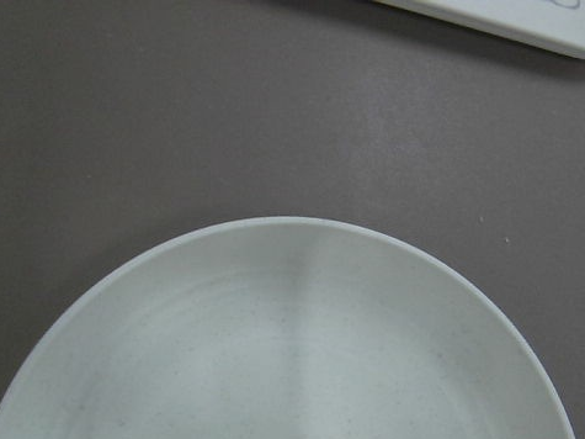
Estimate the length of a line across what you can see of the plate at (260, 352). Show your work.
True size: about 18.8 cm
Edges: (0, 405), (560, 405)
Apparent size = 560 - 0 = 560 px
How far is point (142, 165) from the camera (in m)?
0.23
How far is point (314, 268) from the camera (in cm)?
21.3
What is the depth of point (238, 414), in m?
0.21
